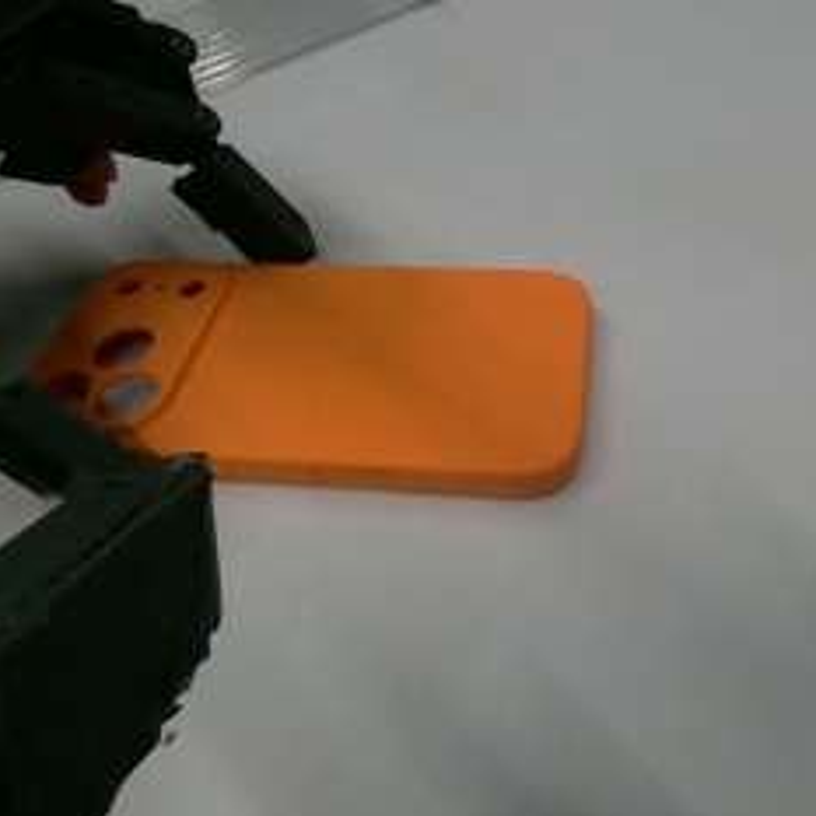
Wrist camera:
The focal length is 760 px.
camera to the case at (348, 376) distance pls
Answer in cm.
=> roughly 20.1 cm
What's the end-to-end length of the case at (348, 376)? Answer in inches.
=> roughly 5.9 in
